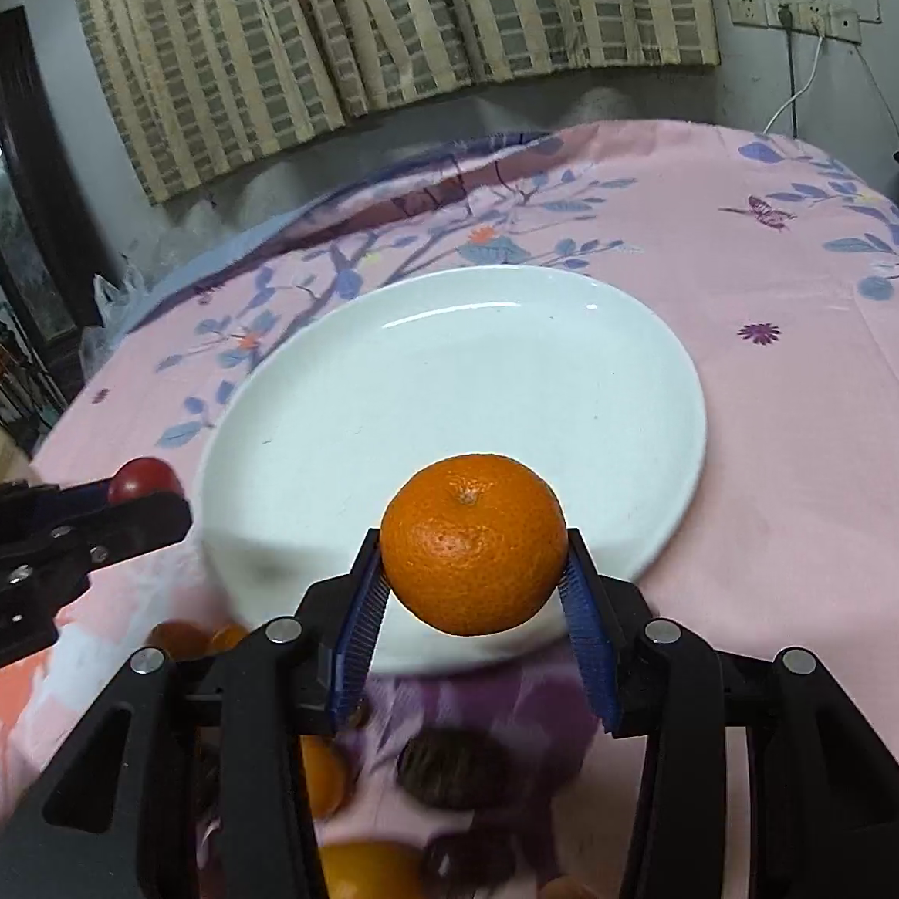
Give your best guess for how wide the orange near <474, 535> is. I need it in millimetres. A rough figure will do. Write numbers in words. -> forty-three millimetres
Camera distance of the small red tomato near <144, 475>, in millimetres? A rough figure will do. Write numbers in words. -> one hundred thirty-eight millimetres
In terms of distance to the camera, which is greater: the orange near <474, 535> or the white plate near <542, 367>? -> the white plate
